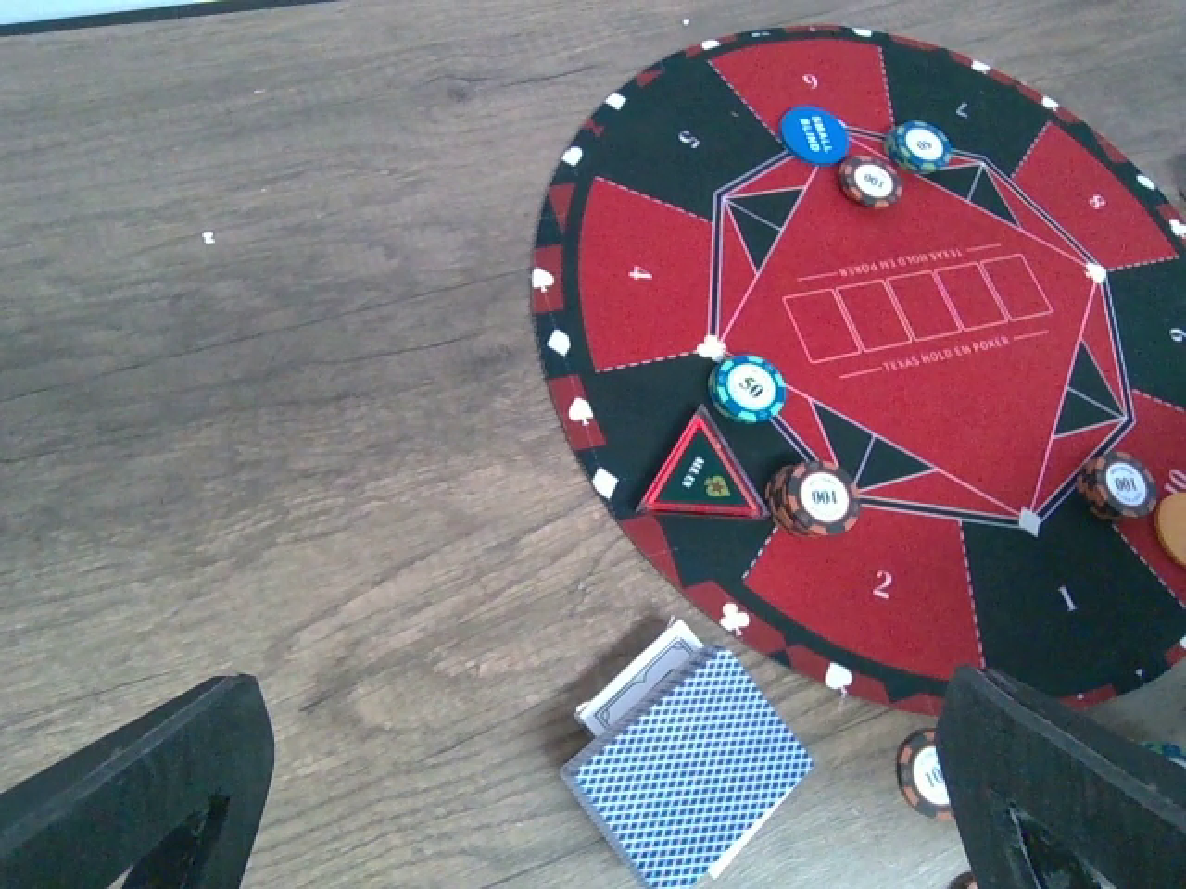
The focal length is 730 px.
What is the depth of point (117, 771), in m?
0.067
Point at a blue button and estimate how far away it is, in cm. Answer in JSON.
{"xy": [812, 134], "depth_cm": 49.0}
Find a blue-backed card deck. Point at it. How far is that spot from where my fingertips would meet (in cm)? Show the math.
Where the fingertips would meet: at (605, 715), depth ≈ 9.5 cm
Blue-backed card deck: at (677, 782), depth ≈ 29.7 cm
Ahead = object depth − fingertip depth = 29.7 − 9.5 = 20.2 cm
Right of the fingertips ≈ 3.1 cm
Down from the fingertips ≈ 10.2 cm
Distance = √(ahead² + right² + down²) = √(20.2² + 3.1² + 10.2²) = 22.8 cm
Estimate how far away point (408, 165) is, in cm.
43.3
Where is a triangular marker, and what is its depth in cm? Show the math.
Pixel: (701, 480)
Opposite edges: (703, 514), (709, 412)
Size in the image = √((709 − 703)² + (514 − 412)²) = 102 px
Actual size ≈ 5.7 cm
Depth = focal length × actual size ÷ size in the image = 730 × 5.7 ÷ 102 = 40.8 cm
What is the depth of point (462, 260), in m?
0.415
